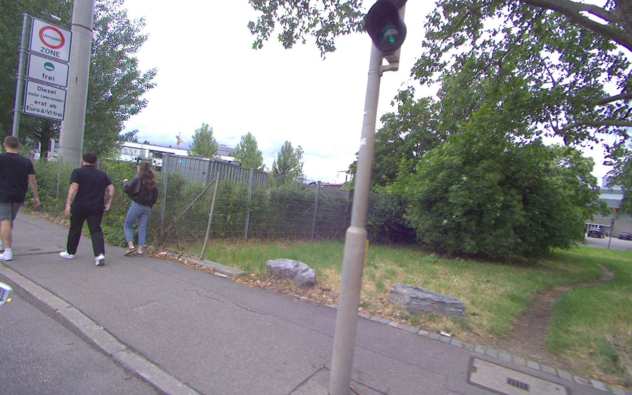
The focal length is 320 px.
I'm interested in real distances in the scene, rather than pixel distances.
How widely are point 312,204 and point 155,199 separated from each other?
18.1 feet

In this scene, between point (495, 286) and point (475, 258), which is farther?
point (475, 258)

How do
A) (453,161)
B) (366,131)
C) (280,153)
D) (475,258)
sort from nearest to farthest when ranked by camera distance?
1. (366,131)
2. (453,161)
3. (475,258)
4. (280,153)

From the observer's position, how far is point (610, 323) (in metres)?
5.06

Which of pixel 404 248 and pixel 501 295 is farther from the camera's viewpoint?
pixel 404 248

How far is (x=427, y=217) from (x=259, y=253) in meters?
6.61

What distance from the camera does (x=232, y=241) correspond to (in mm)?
8385

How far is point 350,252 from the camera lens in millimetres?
9580

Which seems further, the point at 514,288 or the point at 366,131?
the point at 514,288

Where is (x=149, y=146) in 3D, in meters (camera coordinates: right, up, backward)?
(-30.29, 10.33, -58.48)

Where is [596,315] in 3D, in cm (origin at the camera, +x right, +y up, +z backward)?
(462, -174, -538)

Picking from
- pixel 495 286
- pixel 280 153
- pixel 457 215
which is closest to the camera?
pixel 495 286

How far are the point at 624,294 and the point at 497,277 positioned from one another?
2.71 meters

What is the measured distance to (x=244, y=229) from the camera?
28.7 feet

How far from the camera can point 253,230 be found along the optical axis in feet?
30.4

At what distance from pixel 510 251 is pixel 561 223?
2.01 m

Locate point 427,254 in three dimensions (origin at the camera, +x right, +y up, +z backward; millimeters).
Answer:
(3899, -1643, -11502)

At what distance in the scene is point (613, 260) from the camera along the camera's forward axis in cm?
1800

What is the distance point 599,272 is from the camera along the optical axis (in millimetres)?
12236

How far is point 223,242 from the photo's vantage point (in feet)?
26.8

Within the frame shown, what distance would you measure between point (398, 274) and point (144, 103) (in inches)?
714

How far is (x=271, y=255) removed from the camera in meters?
6.99

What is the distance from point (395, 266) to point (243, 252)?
12.4ft
